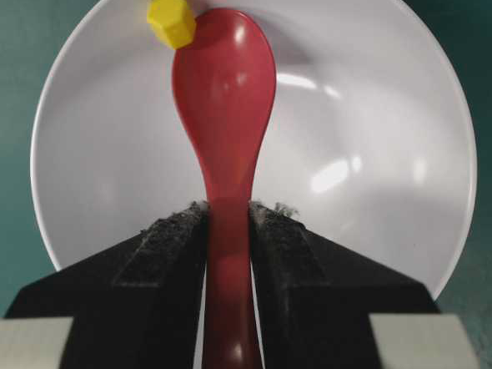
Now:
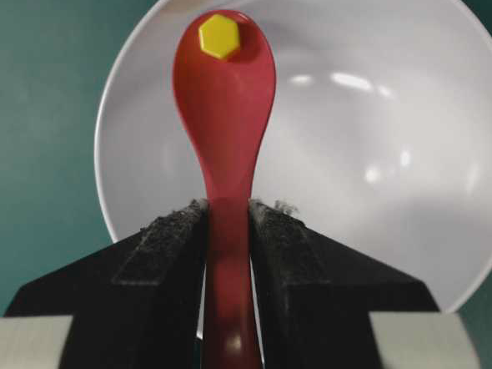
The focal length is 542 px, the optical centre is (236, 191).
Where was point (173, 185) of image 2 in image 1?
[169, 192]
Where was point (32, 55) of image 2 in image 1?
[16, 52]
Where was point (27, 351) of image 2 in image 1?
on the gripper
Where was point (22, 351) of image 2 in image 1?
on the gripper
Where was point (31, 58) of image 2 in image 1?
[15, 56]
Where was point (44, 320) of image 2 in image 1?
on the gripper
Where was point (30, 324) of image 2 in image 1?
on the gripper
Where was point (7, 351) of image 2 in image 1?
on the gripper
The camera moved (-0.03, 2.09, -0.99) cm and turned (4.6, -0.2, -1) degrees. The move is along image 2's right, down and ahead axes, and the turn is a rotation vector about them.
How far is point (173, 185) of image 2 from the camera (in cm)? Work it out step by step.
Match in image 1: (169, 192)
Lens distortion: small
Without the rotation = (169, 192) rotated by (-4.6, 0.2, 1) degrees = (170, 234)
Parallax in y = 234 − 185 = 49 px
Pixels from centre = 234 − 191 = 43 px
Depth = (focal length × move down − pixels from centre × move ahead) ÷ parallax = (542 × 2.09 − 43 × (-0.99)) ÷ 49 = (1132.78 − (-42.57)) ÷ 49 = 1175.35 ÷ 49 = 24.0 cm
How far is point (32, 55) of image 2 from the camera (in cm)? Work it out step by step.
Match in image 1: (16, 52)
Lens distortion: small
Without the rotation = (16, 52) rotated by (-4.6, 0.2, 1) degrees = (24, 94)
Parallax in y = 94 − 55 = 39 px
Pixels from centre = 94 − 191 = -97 px
Depth = (focal length × move down − pixels from centre × move ahead) ÷ parallax = (542 × 2.09 − (-97) × (-0.99)) ÷ 39 = (1132.78 − 96.03) ÷ 39 = 1036.75 ÷ 39 = 26.6 cm
